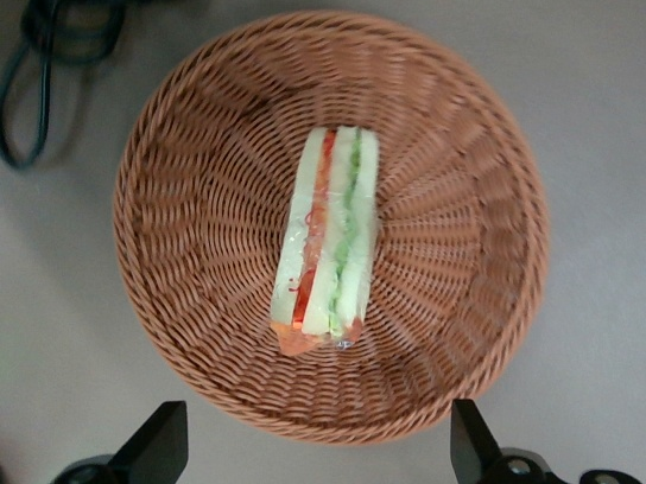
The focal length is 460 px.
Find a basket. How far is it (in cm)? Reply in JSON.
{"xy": [207, 173], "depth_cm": 34.5}
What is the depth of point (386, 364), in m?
0.357
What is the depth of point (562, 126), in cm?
32.4
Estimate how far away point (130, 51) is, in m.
0.346
